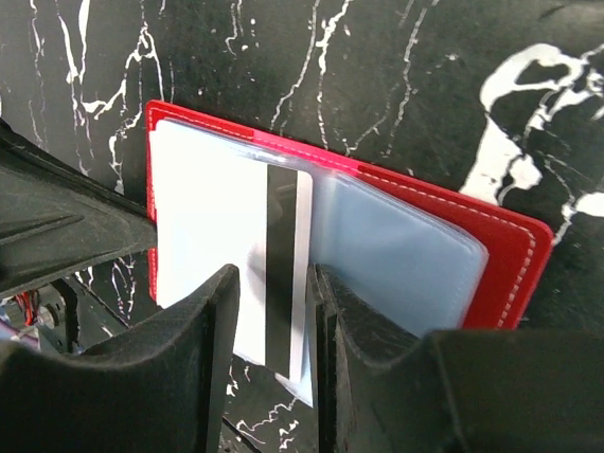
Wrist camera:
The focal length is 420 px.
Tell me how far into the scene the point at (385, 278) sits, measured from the camera.
1: 3 in
2: 2 in
3: 5 in
4: 1 in
3
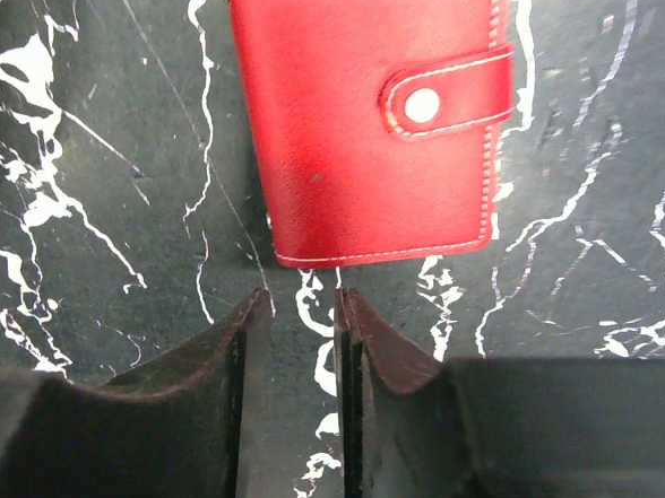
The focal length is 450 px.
Tell me how far into the scene the point at (299, 221) sits, measured from the camera.
1: 9 in
2: 14 in
3: 6 in
4: 4 in
3
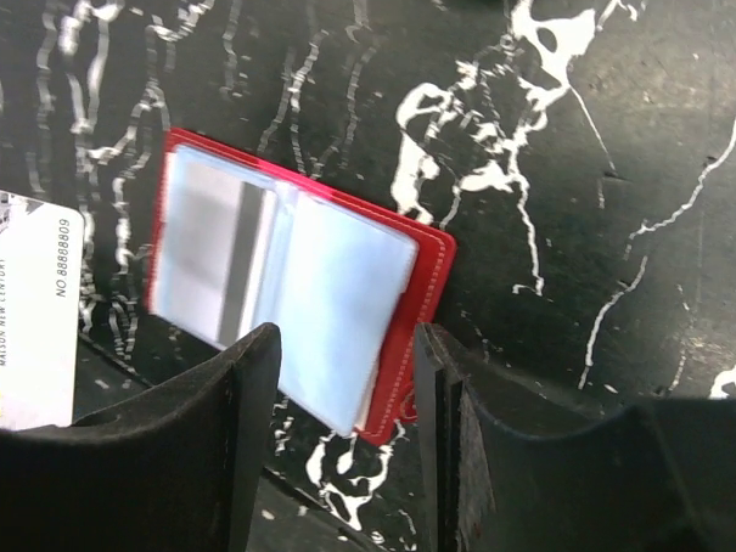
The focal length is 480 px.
Tell me how far into the scene the point at (158, 105) sits, measured from the camera.
1: 10 in
2: 19 in
1
